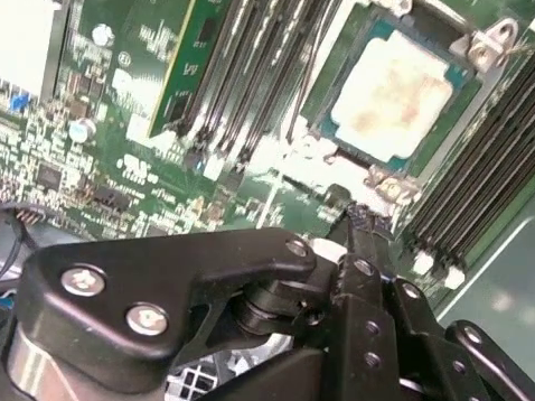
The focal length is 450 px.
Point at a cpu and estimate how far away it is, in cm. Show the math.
Pixel: (391, 93)
Edge pixels: (361, 149), (423, 49)
Size in the image = √((423 − 361)² + (149 − 49)²) = 118 px
Real size ≈ 4.9 cm
Distance = focal length × real size ÷ size in the image = 450 × 4.9 ÷ 118 = 18.7 cm
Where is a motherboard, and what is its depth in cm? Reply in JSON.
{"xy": [141, 164], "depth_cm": 21.8}
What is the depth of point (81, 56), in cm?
19.1
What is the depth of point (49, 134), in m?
0.210
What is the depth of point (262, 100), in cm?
19.9
